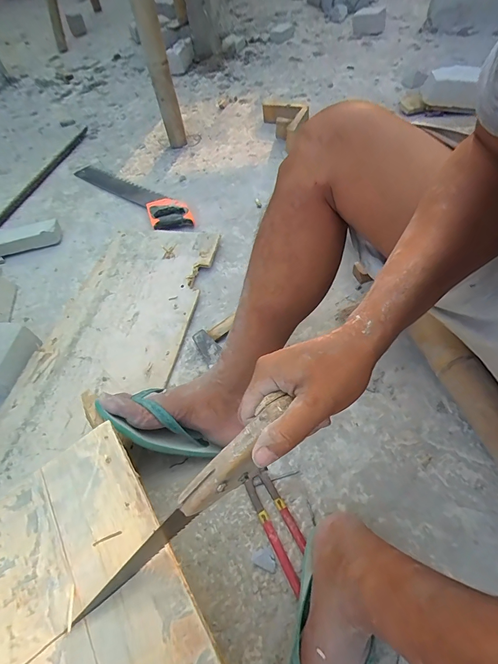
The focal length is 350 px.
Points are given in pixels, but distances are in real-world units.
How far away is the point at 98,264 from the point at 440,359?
78.5 cm

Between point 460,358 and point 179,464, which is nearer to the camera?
point 460,358

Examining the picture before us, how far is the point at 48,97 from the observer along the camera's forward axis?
144.1 centimetres

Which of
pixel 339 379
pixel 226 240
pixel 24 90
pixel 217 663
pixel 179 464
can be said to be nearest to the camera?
pixel 339 379

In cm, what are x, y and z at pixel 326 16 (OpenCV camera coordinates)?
(38.3, -156.7, 172.6)

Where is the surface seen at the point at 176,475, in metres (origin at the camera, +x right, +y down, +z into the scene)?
(-0.121, 0.239, 0.581)

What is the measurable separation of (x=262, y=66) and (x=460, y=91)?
2.776ft

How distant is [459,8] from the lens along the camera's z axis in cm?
139.6

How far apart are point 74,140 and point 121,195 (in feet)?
1.194

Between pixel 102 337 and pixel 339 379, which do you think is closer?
pixel 339 379

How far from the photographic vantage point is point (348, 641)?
37.1 centimetres

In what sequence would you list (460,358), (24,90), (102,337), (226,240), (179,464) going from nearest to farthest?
(460,358)
(179,464)
(102,337)
(226,240)
(24,90)

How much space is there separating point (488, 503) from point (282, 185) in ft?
1.791

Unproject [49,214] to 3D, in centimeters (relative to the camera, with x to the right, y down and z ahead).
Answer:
(-59.7, -35.1, 103.9)

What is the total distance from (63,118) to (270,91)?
798 millimetres

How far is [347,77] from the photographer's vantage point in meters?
1.342

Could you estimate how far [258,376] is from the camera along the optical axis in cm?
29.0

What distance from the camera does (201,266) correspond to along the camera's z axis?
833mm

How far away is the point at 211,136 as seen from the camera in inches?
47.01

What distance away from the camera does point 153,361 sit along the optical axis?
0.693 m

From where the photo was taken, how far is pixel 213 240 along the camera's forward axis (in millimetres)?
864

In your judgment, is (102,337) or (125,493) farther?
(102,337)

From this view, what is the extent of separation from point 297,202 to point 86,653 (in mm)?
550
